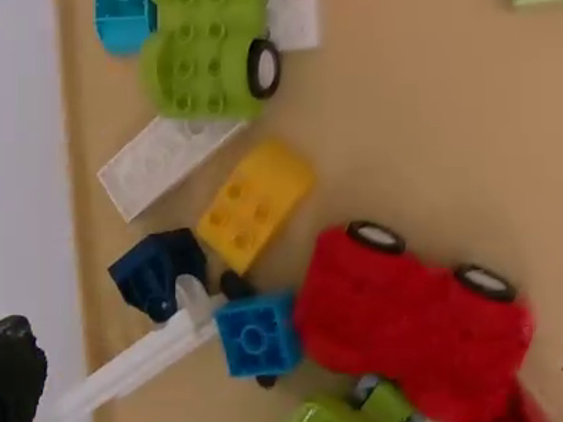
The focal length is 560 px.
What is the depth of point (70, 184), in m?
0.31
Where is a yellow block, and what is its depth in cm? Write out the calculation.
Location: (257, 204)
Opposite edges: (215, 255), (294, 151)
Apparent span = sqrt((294 - 215)^2 + (255 - 151)^2) = 131 px
True span ≈ 6.1 cm
Distance from the camera = focal length * true span / apparent span = 560 * 6.1 / 131 = 26.1 cm
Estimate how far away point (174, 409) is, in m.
0.30
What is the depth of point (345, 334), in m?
0.24
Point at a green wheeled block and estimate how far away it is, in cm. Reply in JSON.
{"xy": [201, 14], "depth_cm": 25.2}
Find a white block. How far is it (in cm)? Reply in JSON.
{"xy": [168, 164], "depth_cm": 27.8}
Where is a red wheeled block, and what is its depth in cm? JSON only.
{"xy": [411, 321], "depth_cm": 22.7}
